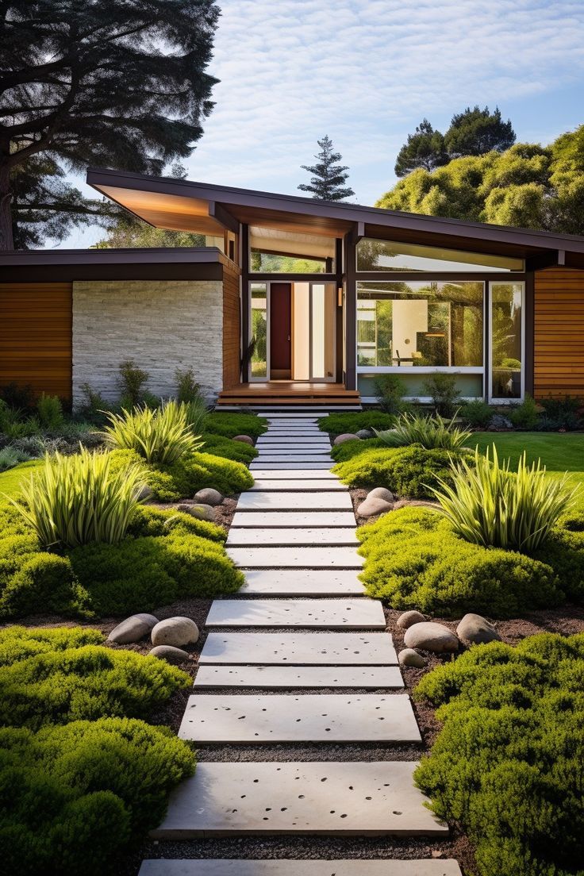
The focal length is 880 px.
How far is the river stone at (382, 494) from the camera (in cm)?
772.7
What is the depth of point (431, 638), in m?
4.586
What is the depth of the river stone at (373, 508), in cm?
740.2
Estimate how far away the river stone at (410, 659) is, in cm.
440.2
